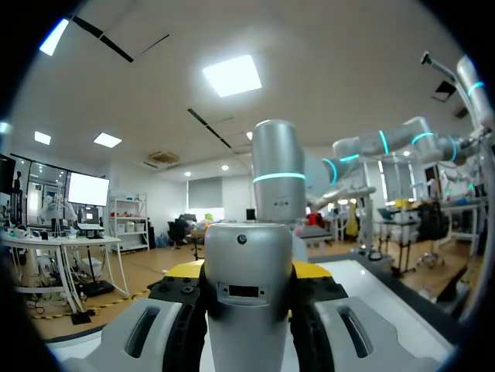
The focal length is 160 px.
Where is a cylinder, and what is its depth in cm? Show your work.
Location: (277, 153)
Edges: (254, 172), (303, 170)
Apparent span = √((303 − 254)² + (172 − 170)²) = 49 px
Physical span ≈ 8.8 cm
Distance from the camera = focal length × physical span / apparent span = 160 × 8.8 / 49 = 28.7 cm
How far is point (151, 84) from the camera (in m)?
1.523
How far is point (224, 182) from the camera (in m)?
5.472
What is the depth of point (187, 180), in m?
5.860
